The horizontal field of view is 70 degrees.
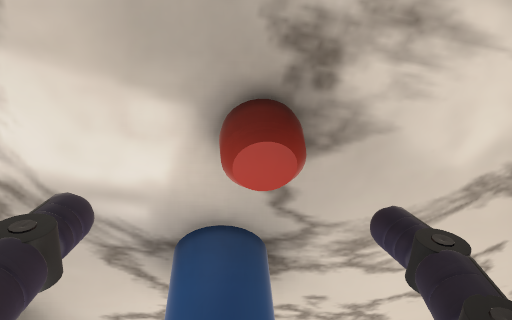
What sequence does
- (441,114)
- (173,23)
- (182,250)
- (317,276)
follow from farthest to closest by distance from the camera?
(317,276)
(182,250)
(441,114)
(173,23)

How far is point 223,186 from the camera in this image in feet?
0.651

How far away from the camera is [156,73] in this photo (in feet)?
0.508

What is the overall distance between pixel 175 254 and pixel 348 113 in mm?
130

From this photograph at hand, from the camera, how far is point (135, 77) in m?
0.155

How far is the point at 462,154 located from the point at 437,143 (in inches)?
0.71

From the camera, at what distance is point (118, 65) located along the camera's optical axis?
0.151 m

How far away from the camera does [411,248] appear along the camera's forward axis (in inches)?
4.63

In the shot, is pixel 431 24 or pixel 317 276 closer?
pixel 431 24

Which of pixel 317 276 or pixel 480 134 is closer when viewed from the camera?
pixel 480 134

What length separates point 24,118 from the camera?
16.4 centimetres

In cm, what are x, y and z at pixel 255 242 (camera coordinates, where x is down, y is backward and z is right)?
(5.0, -22.0, 0.0)

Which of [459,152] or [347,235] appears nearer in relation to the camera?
[459,152]

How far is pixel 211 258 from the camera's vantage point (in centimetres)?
20.0

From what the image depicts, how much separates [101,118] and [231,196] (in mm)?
78

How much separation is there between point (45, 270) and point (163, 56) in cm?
9.1

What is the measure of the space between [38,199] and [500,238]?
0.285m

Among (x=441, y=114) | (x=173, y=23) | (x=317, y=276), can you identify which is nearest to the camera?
(x=173, y=23)

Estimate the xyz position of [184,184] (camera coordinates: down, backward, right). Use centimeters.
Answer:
(1.3, -19.6, -3.8)

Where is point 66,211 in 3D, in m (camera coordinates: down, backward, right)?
(0.016, -0.117, -0.061)

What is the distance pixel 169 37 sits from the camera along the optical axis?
146 millimetres

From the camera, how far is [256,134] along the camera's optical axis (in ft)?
0.490

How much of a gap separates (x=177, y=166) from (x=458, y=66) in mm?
139
